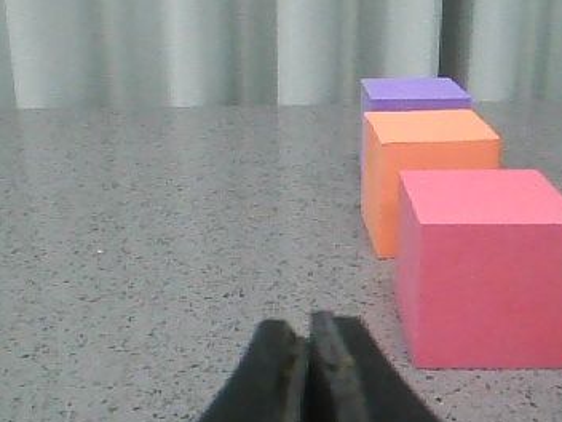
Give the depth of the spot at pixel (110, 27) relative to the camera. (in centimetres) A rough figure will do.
72 cm.
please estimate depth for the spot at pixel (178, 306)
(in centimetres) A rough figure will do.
35 cm.
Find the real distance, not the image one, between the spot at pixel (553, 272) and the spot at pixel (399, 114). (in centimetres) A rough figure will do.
16 cm.
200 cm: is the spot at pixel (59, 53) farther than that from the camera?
Nope.
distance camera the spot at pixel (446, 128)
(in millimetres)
398 mm.
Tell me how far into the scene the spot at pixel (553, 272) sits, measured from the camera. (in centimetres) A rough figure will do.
29 cm.
